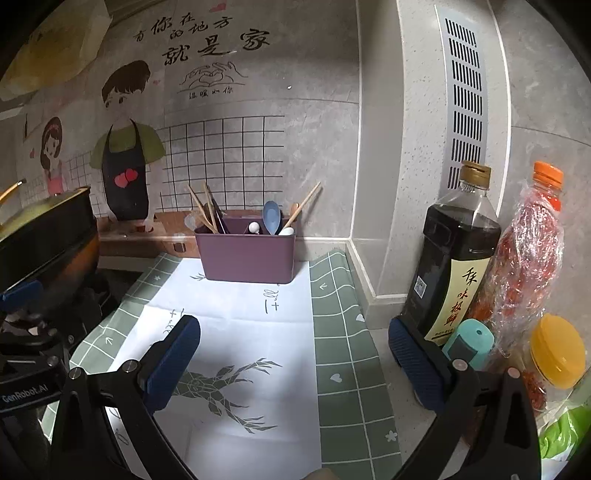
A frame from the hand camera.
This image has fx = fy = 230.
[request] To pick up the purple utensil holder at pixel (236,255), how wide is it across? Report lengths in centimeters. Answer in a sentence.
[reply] Width-wise, the purple utensil holder at pixel (236,255) comes in at 17.7cm.
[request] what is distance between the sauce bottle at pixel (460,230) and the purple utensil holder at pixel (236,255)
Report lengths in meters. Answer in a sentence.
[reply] The segment joining the sauce bottle at pixel (460,230) and the purple utensil holder at pixel (236,255) has a length of 0.347m.
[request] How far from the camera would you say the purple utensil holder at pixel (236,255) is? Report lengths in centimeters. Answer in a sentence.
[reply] The purple utensil holder at pixel (236,255) has a depth from the camera of 40.1cm.
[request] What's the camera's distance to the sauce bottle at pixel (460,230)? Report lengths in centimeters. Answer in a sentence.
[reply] The camera sees the sauce bottle at pixel (460,230) at a depth of 16.4cm.
